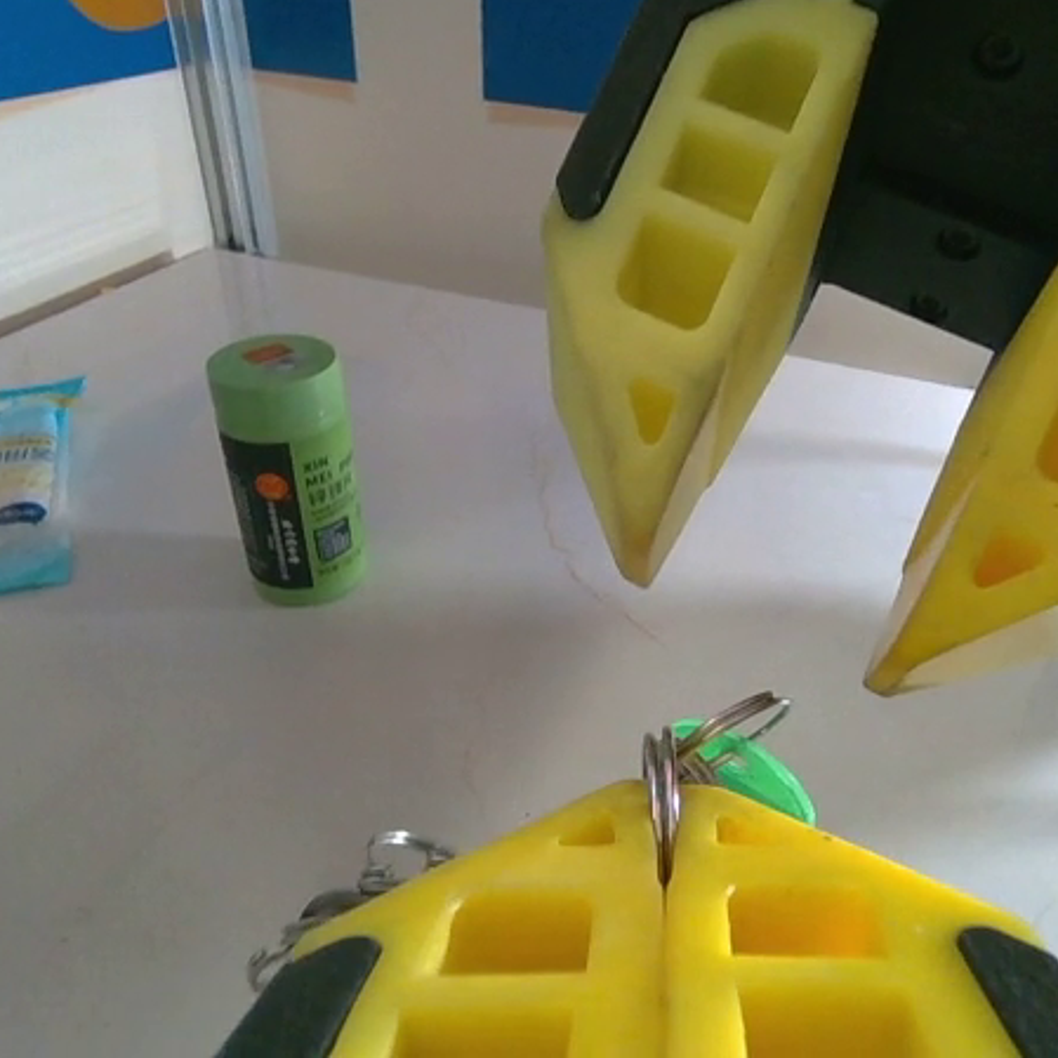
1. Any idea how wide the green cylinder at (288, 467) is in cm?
4.8
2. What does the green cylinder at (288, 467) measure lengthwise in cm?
11.4
